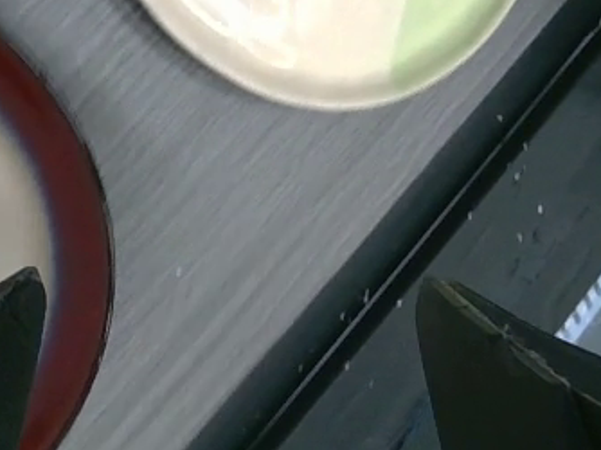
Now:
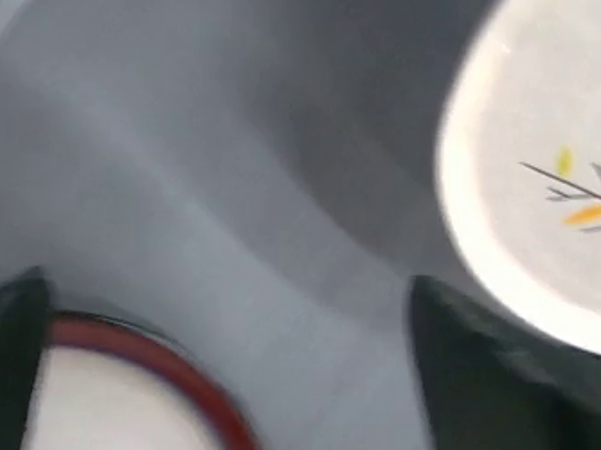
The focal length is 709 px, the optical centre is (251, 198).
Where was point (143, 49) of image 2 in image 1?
out of view
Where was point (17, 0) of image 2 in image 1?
out of view
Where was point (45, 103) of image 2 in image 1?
out of view
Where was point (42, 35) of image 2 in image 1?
out of view
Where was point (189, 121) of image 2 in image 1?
out of view
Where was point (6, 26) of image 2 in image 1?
out of view
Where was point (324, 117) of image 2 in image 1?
out of view
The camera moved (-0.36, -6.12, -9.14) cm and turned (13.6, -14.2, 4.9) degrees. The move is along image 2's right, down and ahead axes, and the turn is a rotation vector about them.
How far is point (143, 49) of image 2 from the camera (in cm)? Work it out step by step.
Match in image 1: out of view, so can't triangulate
Depth ≈ 31.4 cm
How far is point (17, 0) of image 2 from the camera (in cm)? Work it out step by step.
Match in image 1: out of view, so can't triangulate
Depth ≈ 29.8 cm
